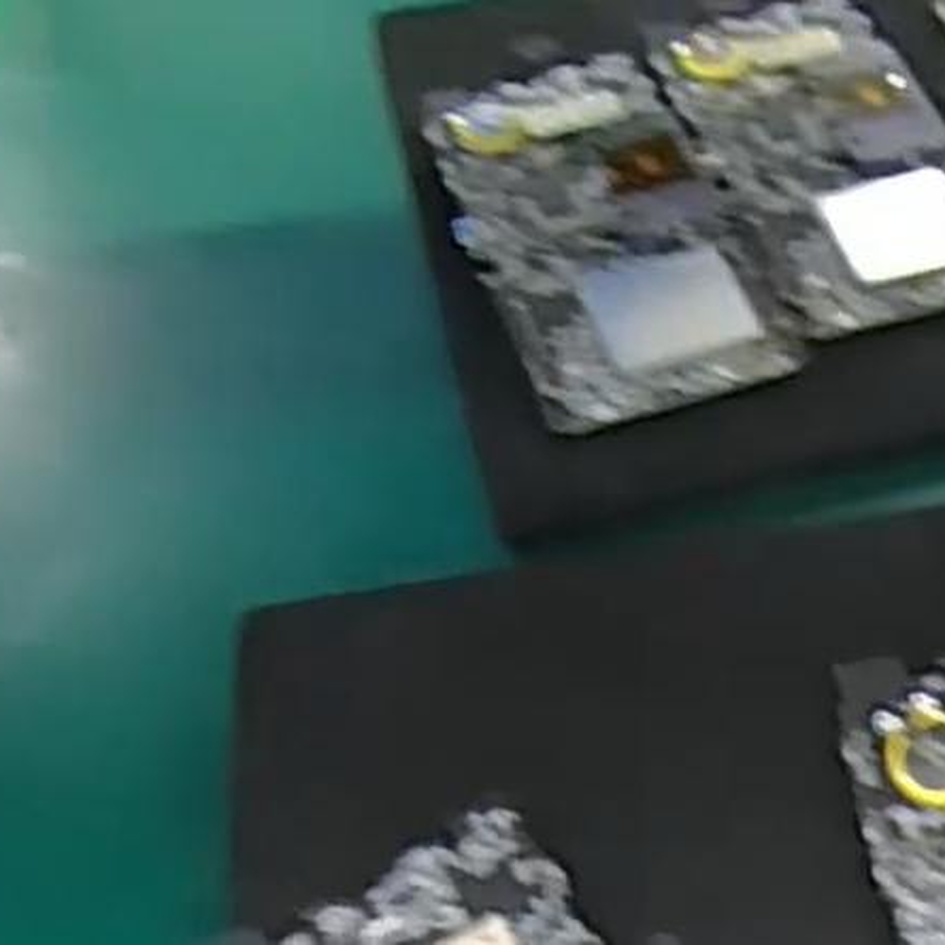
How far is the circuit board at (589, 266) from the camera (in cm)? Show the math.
Edges: (525, 78), (688, 405)
True size ≈ 10.5 cm
Apparent size = √((688 − 525)² + (405 − 78)²) = 365 px
Focal length ≈ 1640 px
Distance = focal length × true size ÷ apparent size = 1640 × 10.5 ÷ 365 = 47.2 cm
